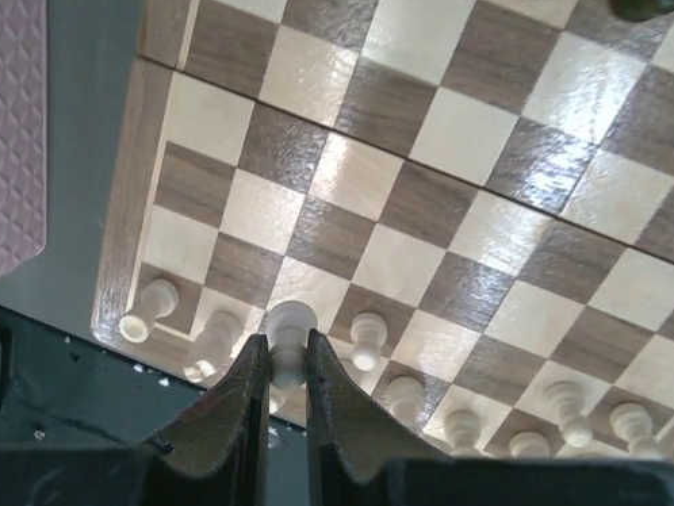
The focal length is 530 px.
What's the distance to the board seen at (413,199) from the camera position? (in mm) 212mm
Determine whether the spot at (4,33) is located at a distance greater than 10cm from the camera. yes
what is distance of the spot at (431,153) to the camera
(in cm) 20.4cm
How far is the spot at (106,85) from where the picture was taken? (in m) 0.233m
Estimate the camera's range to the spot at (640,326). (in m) 0.222m
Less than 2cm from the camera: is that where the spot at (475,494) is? no
